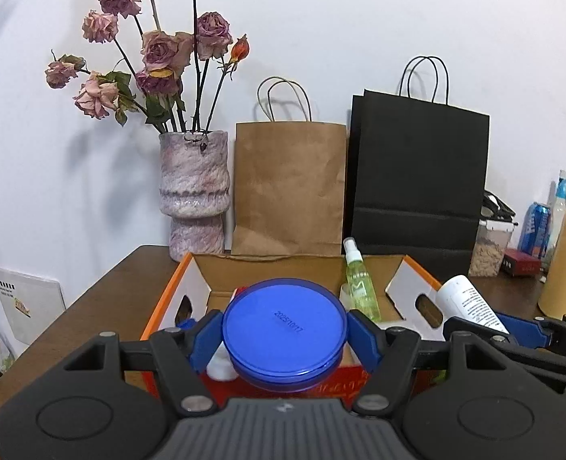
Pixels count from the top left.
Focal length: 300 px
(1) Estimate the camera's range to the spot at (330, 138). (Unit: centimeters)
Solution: It's roughly 51.5 cm from the lens.
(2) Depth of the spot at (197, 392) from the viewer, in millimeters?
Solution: It's roughly 63 mm from the lens.
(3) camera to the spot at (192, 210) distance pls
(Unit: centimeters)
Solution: The depth is 49.3 cm.
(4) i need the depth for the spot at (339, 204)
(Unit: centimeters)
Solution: It's about 53.2 cm away.
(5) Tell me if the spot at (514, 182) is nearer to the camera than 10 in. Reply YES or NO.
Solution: NO
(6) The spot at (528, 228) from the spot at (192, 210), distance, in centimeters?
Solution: Best guess: 78.0 cm.
